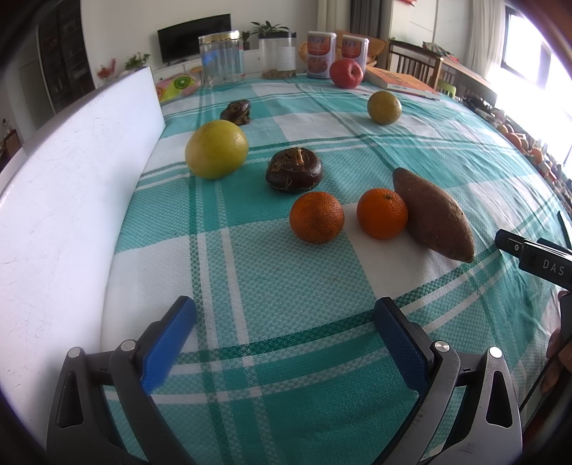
What distance is the spot at (164,91) from the camera at?
Answer: 12.7 in
What distance is the spot at (370,317) from the camera at?
Answer: 4.3 in
What distance is the spot at (303,54) from the camera at?
Answer: 15.3 in
What distance is the spot at (109,120) from the camera at?
Answer: 4.8 in
What distance is the spot at (456,320) from the camera at?
Answer: 4.0 in
What distance is the spot at (196,206) from the camera at?
Answer: 6.3 in
Guess how far the spot at (181,361) is from the lens.
Answer: 3.7 in
